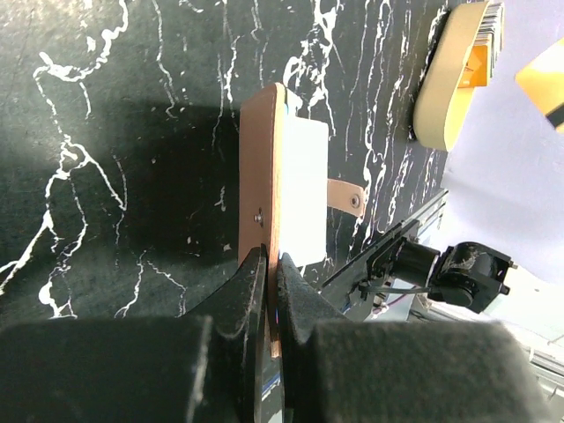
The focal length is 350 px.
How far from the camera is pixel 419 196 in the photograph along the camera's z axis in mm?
581

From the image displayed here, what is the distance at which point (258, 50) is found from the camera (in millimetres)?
199

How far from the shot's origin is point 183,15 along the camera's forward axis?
156 mm

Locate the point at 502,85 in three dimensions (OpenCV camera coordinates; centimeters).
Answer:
(41.5, -23.4, 62.4)

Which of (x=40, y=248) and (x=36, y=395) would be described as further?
(x=40, y=248)

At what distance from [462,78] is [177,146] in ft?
1.522

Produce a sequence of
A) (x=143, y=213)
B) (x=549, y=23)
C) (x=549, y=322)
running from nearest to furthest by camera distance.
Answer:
(x=143, y=213), (x=549, y=322), (x=549, y=23)

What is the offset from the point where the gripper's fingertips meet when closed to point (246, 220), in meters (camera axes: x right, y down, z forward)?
(-0.011, -0.016, 0.002)

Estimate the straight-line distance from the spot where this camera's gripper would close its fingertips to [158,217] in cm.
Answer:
6.7

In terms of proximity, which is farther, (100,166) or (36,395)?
(100,166)

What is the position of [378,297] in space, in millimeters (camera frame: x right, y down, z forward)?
(166, 135, 557)

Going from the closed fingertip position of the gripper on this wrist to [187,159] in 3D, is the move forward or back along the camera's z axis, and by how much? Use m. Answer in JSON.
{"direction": "forward", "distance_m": 0.032}

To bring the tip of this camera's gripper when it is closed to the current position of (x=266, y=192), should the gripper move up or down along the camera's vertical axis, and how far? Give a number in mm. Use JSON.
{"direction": "up", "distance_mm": 27}

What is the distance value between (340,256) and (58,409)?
1.208 ft

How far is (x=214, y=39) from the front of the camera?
173 millimetres

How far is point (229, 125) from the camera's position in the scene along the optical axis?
7.79 inches

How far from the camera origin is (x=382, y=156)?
399 mm

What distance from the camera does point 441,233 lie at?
0.775 m

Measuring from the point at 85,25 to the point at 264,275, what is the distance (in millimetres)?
113

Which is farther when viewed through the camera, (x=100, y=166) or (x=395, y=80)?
(x=395, y=80)

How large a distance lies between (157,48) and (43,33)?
0.045 metres

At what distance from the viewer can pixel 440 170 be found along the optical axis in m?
0.658

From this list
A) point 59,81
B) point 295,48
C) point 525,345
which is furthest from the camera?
point 525,345

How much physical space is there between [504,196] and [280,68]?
643 millimetres

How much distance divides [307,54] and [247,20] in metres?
0.063

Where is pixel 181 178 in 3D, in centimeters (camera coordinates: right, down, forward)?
(-5.0, -1.9, 18.2)

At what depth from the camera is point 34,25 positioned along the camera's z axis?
0.378 feet
